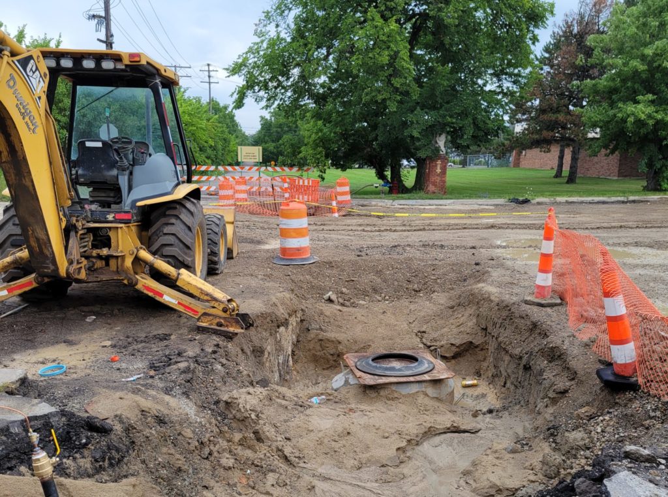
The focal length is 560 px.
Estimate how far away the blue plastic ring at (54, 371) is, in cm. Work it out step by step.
Edges: (38, 373), (66, 367)
Physical size ~ 24.5 cm
Size in the image = sqrt((66 - 38)**2 + (373 - 367)**2) = 29 px
Distance from the camera = focal length * physical size / size in the image = 560 * 24.5 / 29 = 473.1 cm
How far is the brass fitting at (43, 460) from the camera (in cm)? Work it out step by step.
Edges: (35, 432), (40, 480)
Physical size ~ 21.7 cm
Size in the image = sqrt((40 - 35)**2 + (480 - 432)**2) = 48 px
Distance from the camera = focal length * physical size / size in the image = 560 * 21.7 / 48 = 253.2 cm
